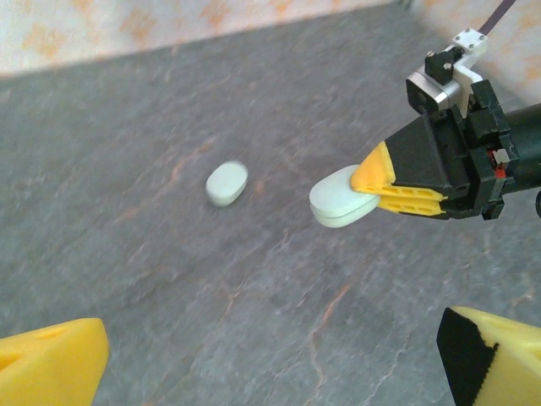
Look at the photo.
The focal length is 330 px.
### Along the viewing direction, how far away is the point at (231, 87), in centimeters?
Estimated at 54.9 cm.

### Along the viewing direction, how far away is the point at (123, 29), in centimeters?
Estimated at 54.7 cm.

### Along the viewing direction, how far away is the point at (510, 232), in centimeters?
Estimated at 45.3 cm.

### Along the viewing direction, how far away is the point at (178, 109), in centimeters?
Estimated at 50.8 cm.

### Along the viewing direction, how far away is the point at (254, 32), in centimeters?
Estimated at 64.6 cm.

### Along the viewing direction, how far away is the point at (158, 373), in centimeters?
Estimated at 31.5 cm.

